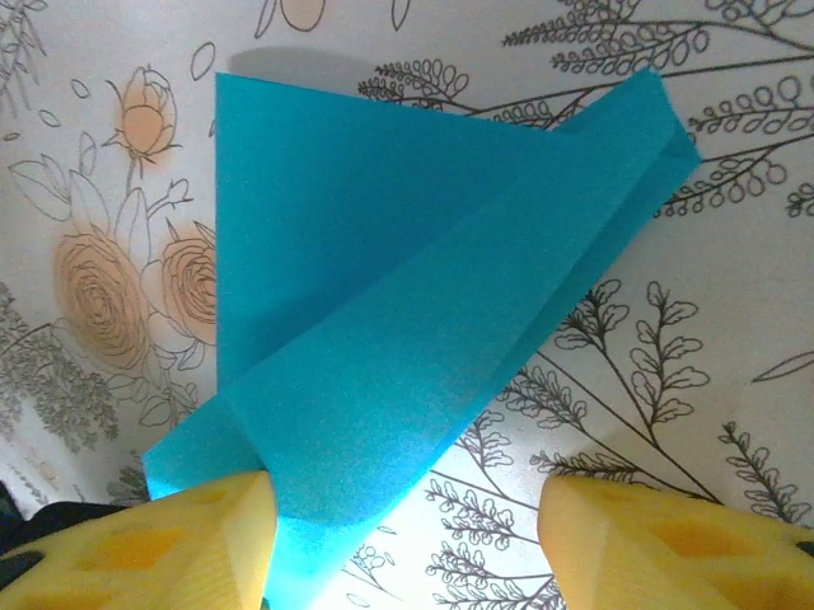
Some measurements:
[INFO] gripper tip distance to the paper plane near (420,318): 3.6 cm
